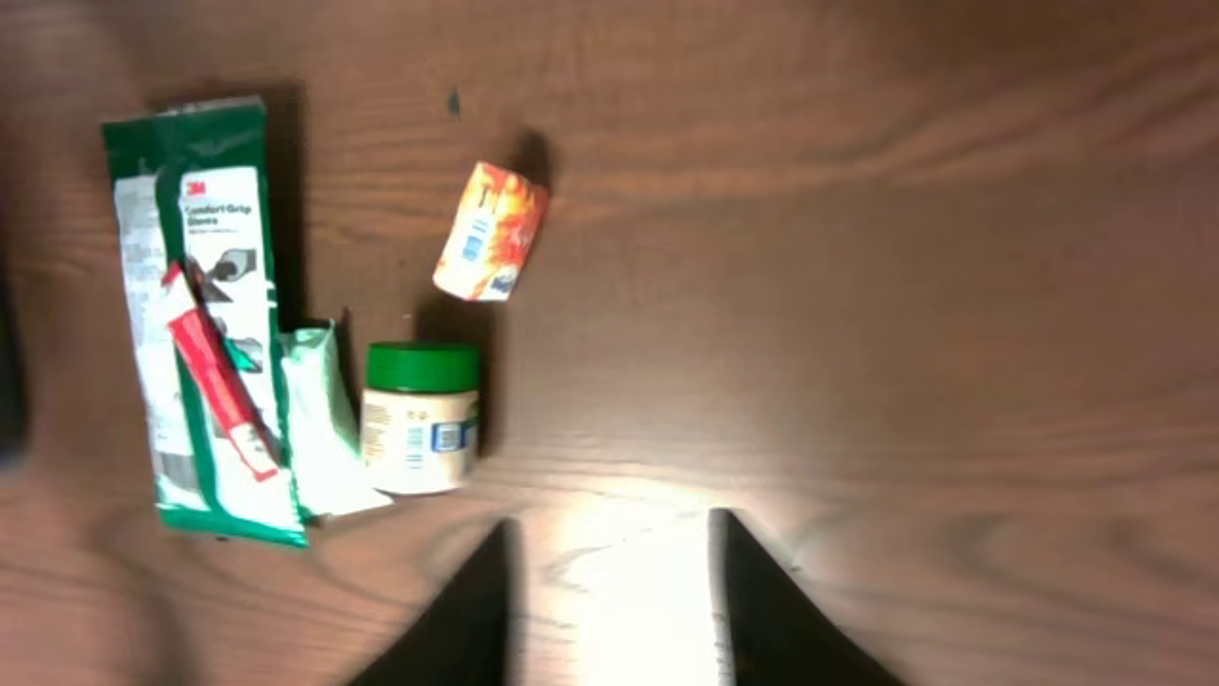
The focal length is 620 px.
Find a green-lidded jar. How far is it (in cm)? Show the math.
Pixel: (421, 374)
Endpoints: (416, 493), (422, 341)
Apparent size = √((422 − 416)² + (493 − 341)²) = 152 px
True size ≈ 8.6 cm
Distance from the camera = focal length × true size / apparent size = 620 × 8.6 / 152 = 35.1 cm
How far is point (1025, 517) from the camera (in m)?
0.322
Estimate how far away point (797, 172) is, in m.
0.340
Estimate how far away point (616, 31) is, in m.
0.362
